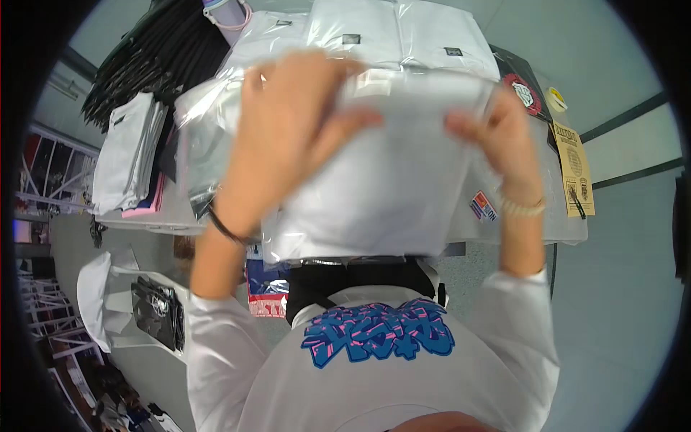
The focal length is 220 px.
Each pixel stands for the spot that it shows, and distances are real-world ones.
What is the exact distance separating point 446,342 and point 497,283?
0.449ft

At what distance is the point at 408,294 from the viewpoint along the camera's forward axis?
47.7 cm

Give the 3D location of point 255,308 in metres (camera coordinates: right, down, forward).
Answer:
(-0.495, 0.411, 0.991)

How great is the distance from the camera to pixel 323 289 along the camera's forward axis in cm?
54.9

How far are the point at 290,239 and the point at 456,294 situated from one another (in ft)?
3.215

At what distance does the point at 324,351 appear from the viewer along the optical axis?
206mm

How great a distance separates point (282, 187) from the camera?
0.470 ft

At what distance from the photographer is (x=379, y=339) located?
0.719ft

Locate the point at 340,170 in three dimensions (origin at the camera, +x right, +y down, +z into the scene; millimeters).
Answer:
(-12, -51, 197)

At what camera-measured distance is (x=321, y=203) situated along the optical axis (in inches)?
9.46

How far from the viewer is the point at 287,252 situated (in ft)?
1.313

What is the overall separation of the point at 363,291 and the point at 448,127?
1.376 feet

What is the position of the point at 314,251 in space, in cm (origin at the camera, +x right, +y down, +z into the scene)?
(-7.1, 4.4, 40.3)

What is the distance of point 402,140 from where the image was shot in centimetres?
16.1

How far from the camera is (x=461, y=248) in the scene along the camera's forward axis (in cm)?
94.8
